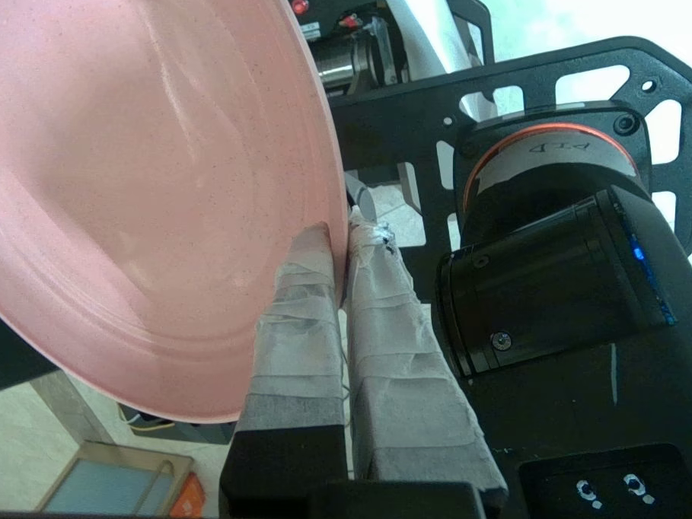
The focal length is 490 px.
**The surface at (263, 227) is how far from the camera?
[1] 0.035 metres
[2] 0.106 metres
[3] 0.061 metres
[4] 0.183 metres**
4

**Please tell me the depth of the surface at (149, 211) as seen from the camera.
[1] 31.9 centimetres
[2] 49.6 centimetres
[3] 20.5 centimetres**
3

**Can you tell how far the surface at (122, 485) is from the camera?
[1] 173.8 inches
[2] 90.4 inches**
2

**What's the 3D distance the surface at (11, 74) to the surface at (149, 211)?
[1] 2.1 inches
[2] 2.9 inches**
2

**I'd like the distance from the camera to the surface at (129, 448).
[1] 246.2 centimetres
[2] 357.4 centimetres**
1

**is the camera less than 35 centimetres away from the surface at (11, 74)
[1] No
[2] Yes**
2

